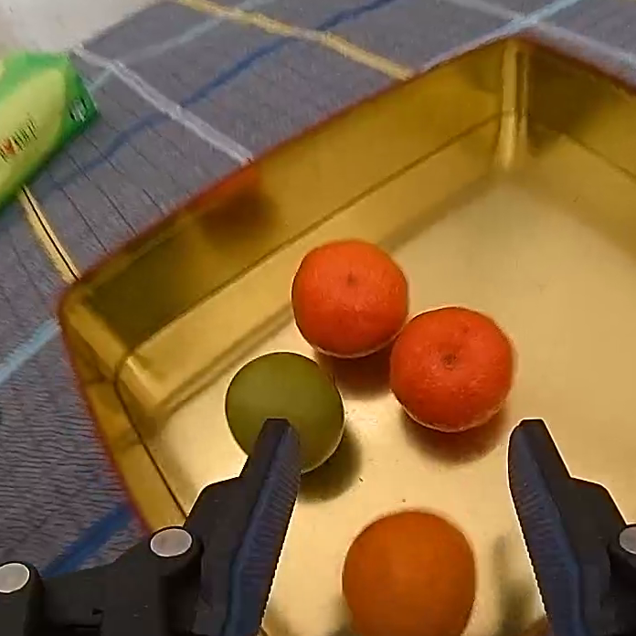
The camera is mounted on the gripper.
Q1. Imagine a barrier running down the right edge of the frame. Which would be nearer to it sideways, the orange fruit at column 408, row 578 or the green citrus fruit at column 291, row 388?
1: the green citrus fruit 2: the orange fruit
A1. 2

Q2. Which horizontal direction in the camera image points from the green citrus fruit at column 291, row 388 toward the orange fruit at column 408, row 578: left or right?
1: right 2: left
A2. 1

